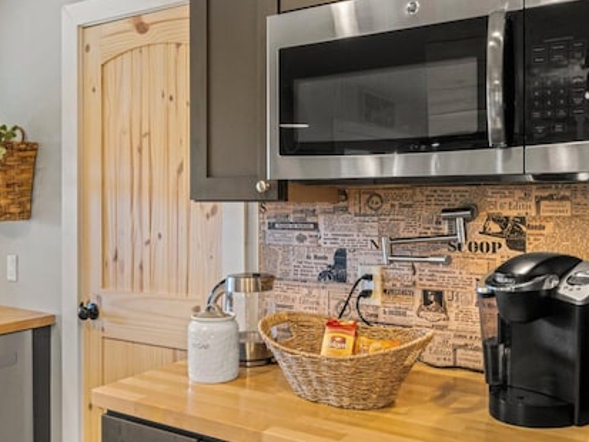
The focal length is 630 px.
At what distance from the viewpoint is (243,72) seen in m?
1.73

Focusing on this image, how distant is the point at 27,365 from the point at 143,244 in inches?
29.4

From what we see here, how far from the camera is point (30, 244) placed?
109 inches

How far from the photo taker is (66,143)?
2.61 metres

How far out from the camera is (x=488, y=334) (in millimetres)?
1454

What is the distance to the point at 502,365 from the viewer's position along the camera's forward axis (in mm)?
1417

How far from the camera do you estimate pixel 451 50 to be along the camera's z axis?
4.44 ft

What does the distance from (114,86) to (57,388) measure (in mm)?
1280

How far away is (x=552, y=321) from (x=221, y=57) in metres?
1.09

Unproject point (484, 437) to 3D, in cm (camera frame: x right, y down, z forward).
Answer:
(39, 45, 131)

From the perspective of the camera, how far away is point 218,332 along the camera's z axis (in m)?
1.74

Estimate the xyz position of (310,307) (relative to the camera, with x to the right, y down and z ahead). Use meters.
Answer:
(0.05, 0.27, 2.02)

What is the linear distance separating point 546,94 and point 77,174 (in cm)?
193

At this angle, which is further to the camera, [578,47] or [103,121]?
[103,121]

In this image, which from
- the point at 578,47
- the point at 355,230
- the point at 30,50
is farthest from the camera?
the point at 30,50

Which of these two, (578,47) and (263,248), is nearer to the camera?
(578,47)

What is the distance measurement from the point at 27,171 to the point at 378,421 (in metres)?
1.99

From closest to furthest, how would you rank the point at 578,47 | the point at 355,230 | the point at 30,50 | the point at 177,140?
the point at 578,47 → the point at 355,230 → the point at 177,140 → the point at 30,50

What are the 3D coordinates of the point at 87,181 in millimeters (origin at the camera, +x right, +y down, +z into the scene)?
(-840, -159, 2569)

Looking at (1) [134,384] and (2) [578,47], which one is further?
(1) [134,384]

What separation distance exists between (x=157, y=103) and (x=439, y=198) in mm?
1141

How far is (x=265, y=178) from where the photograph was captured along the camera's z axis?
168 centimetres

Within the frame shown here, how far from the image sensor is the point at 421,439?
130 cm
